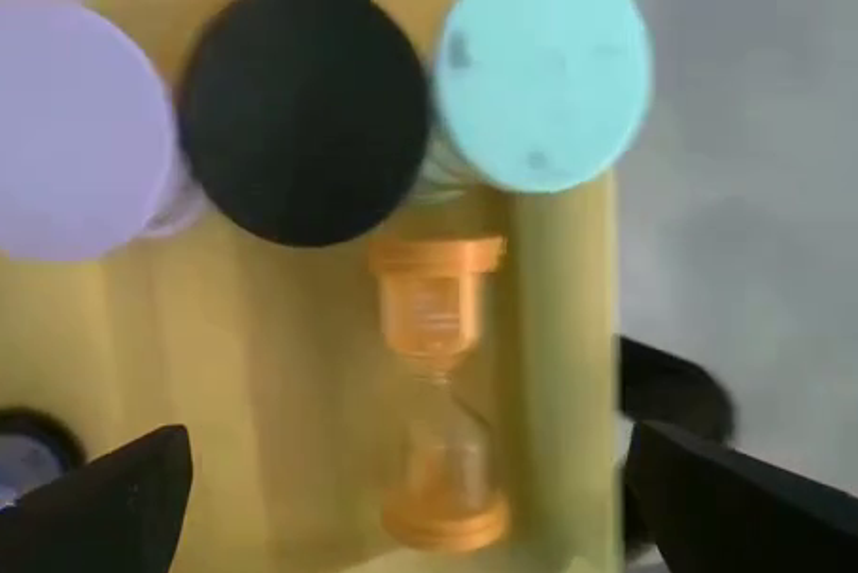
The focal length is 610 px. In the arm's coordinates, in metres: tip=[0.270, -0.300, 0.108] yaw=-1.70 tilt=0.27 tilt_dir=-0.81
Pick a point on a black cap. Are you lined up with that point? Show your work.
Black cap: at (305, 93)
Where the gripper would land: (340, 345)
Offset right in the picture ≈ -0.019 m
Offset up in the picture ≈ 0.062 m
Picture right, in the arm's axes = (cos(yaw), sin(yaw)) = (cos(-1.70), sin(-1.70)) = (-0.129, -0.992)
Picture up, in the arm's axes = (-sin(yaw), cos(yaw)) = (0.992, -0.129)
Move = offset right * picture right + offset up * picture up = -0.019 * (-0.129, -0.992) + 0.062 * (0.992, -0.129) = (0.064, 0.011) m
Goal = tip + move = (0.270, -0.300) + (0.064, 0.011) = (0.334, -0.289) m
Length of the move = sqrt(0.064^2 + 0.011^2) = 0.065 m
Lined up (within 0.02 m)? 0.065 >= 0.02, so no
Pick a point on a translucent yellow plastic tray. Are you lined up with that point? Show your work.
Translucent yellow plastic tray: at (208, 331)
Where the gripper would land: (340, 345)
Offset right in the picture ≈ -0.045 m
Offset up in the picture ≈ 0.006 m
Picture right, in the arm's axes = (cos(yaw), sin(yaw)) = (cos(-1.70), sin(-1.70)) = (-0.129, -0.992)
Picture up, in the arm's axes = (-sin(yaw), cos(yaw)) = (0.992, -0.129)
Move = offset right * picture right + offset up * picture up = -0.045 * (-0.129, -0.992) + 0.006 * (0.992, -0.129) = (0.012, 0.044) m
Goal = tip + move = (0.270, -0.300) + (0.012, 0.044) = (0.282, -0.256) m
Length of the move = sqrt(0.012^2 + 0.044^2) = 0.046 m
Lined up (within 0.02 m)? 0.046 >= 0.02, so no
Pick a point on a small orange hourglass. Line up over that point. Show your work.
Small orange hourglass: at (448, 503)
Where the gripper would land: (340, 345)
Offset right in the picture ≈ 0.030 m
Offset up in the picture ≈ -0.046 m
Picture right, in the arm's axes = (cos(yaw), sin(yaw)) = (cos(-1.70), sin(-1.70)) = (-0.129, -0.992)
Picture up, in the arm's axes = (-sin(yaw), cos(yaw)) = (0.992, -0.129)
Move = offset right * picture right + offset up * picture up = 0.030 * (-0.129, -0.992) + (-0.046) * (0.992, -0.129) = (-0.050, -0.024) m
Goal = tip + move = (0.270, -0.300) + (-0.050, -0.024) = (0.220, -0.324) m
Length of the move = sqrt((-0.050)^2 + (-0.024)^2) = 0.055 m
Lined up before moving (within 0.02 m)? 0.055 >= 0.02, so no
